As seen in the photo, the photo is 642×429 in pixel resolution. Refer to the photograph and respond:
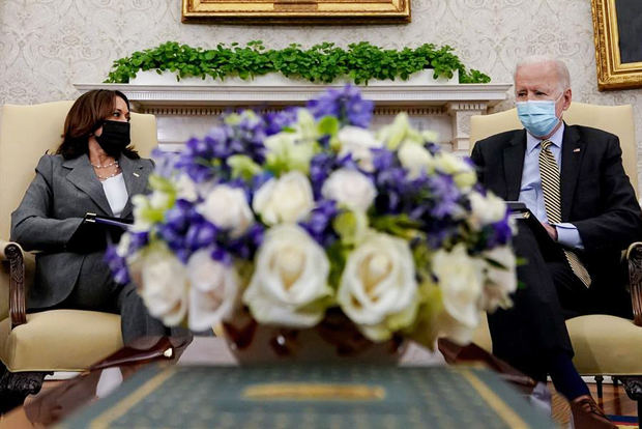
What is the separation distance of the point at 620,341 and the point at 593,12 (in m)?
3.06

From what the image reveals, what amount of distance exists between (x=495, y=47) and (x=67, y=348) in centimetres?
346

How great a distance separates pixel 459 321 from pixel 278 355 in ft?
0.90

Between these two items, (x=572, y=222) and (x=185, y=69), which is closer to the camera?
(x=572, y=222)

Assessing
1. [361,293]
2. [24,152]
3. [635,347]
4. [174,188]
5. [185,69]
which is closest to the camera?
[361,293]

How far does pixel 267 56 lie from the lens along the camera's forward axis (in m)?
4.22

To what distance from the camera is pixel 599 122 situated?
2.96 metres

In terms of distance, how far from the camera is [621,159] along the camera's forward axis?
2711mm

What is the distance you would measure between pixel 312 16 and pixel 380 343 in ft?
12.3

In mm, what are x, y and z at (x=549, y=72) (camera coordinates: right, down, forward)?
(958, -598, 2809)

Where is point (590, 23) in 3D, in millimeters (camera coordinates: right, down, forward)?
(1811, -1282, 4492)

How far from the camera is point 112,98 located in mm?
2971

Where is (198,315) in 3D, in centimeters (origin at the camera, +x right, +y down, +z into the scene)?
(-17, 14, 93)

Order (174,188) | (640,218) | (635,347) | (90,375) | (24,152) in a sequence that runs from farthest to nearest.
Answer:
(24,152) > (640,218) > (635,347) > (90,375) > (174,188)

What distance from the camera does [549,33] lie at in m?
4.50

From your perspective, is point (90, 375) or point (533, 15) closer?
point (90, 375)

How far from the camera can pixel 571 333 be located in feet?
6.82

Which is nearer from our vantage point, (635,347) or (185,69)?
(635,347)

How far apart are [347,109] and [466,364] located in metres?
0.49

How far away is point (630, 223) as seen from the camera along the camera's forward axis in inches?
94.3

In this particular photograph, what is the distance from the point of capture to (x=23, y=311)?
2.27m

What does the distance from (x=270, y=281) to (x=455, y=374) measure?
37cm

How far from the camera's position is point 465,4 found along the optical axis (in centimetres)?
453
